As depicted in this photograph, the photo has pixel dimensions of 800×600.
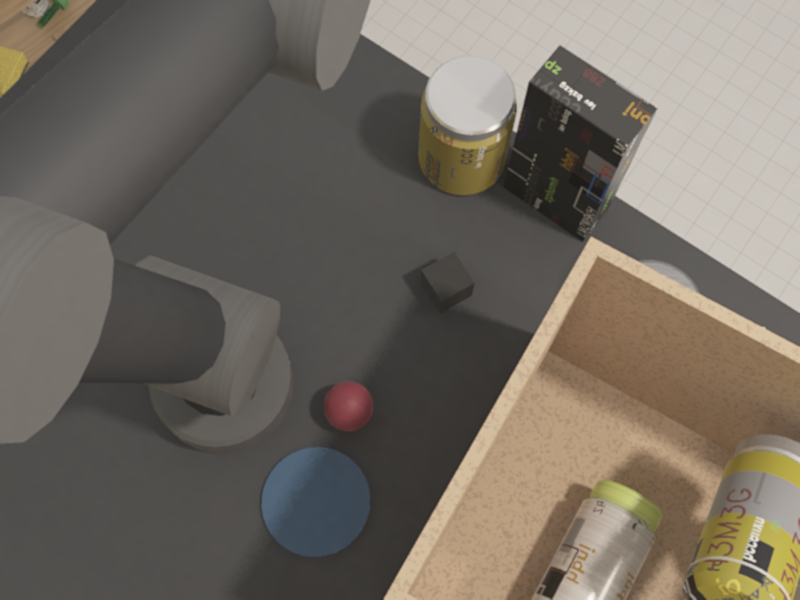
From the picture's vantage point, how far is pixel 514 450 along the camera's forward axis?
2.706ft

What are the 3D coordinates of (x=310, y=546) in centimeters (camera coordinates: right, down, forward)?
(-7.0, 19.4, 79.7)

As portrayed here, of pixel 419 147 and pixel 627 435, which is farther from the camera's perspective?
pixel 419 147

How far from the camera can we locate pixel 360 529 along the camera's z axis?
0.802 meters

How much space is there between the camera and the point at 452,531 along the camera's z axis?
0.803m

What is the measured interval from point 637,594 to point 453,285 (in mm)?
284

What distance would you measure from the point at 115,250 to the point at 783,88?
4.977ft

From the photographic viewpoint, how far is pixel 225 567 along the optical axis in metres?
0.796

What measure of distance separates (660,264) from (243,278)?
35.4 cm

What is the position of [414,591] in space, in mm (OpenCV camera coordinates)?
(11, 227, 788)

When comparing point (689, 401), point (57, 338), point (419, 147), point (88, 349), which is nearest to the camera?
point (57, 338)

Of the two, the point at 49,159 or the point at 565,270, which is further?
the point at 565,270

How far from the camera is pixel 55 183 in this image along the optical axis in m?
0.381

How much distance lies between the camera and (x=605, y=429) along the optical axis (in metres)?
0.831

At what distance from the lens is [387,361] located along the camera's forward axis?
85.2 cm

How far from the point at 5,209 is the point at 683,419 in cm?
60.4

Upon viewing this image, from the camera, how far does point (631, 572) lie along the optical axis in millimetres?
745
